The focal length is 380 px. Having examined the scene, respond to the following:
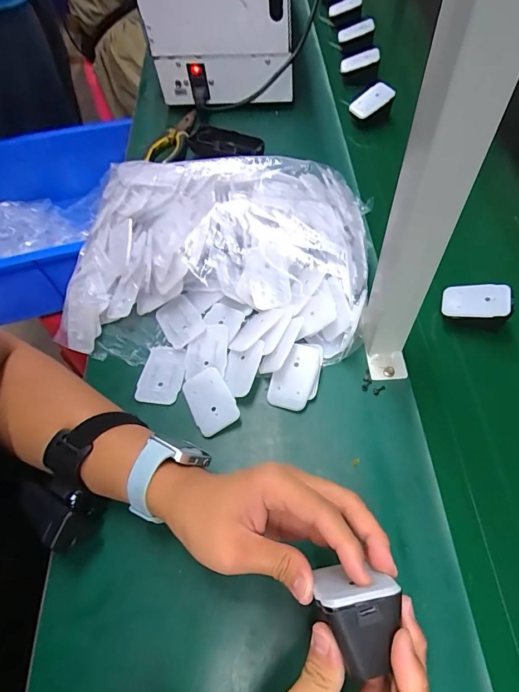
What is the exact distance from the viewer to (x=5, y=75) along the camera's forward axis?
0.932m

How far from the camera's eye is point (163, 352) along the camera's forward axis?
440 mm

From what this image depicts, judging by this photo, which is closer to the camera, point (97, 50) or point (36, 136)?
point (36, 136)

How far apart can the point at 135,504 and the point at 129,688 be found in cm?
13.7

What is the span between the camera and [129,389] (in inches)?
16.36

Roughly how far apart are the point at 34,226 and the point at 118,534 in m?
0.812

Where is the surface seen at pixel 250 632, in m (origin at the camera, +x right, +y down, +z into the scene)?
(-0.008, 0.228, 0.278)

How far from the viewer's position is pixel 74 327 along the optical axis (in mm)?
459

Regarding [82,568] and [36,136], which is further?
[36,136]

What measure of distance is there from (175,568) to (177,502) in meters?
0.097

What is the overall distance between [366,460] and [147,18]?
2.288ft

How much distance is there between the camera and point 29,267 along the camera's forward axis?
75.8 cm

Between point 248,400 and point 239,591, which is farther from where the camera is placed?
point 248,400

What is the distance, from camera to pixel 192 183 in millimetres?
507

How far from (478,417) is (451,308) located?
12.6 centimetres

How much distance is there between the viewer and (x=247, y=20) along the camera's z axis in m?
0.643

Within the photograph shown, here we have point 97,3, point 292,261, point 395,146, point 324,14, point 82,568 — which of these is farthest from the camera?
point 97,3

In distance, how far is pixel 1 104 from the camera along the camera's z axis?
95.5 cm

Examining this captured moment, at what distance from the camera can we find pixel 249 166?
1.707 feet

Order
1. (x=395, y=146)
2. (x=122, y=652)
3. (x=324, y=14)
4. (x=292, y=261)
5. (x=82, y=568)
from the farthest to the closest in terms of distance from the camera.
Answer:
1. (x=324, y=14)
2. (x=395, y=146)
3. (x=292, y=261)
4. (x=82, y=568)
5. (x=122, y=652)

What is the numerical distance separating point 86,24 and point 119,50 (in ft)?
0.453

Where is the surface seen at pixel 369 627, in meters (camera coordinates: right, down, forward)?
(0.056, 0.145, 0.174)

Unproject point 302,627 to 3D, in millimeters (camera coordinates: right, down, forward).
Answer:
(34, 220, 269)
